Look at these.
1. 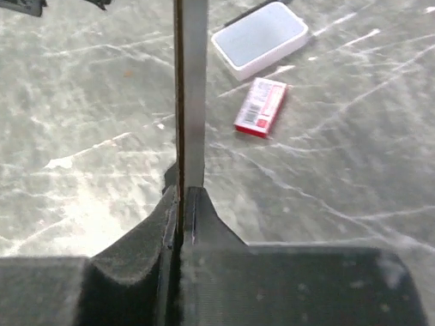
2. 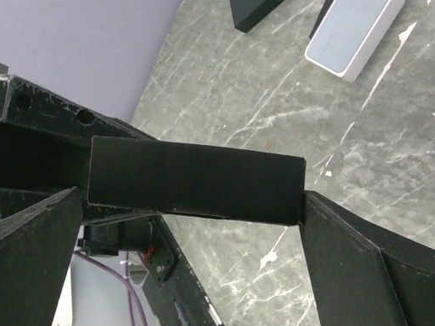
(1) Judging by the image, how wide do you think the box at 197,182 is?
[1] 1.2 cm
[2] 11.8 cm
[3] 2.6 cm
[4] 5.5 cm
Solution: 3
